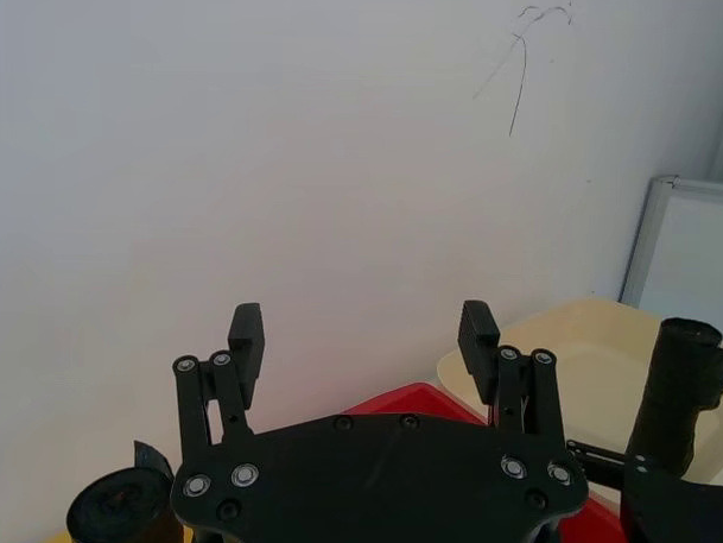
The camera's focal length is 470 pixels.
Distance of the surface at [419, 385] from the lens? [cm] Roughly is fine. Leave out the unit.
48
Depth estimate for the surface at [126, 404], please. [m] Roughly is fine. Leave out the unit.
0.39
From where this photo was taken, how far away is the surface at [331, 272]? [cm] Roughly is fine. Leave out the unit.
47
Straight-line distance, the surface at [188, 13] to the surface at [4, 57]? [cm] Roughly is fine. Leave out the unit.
12
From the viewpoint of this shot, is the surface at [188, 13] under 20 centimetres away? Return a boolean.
False
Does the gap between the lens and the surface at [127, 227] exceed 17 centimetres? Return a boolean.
True
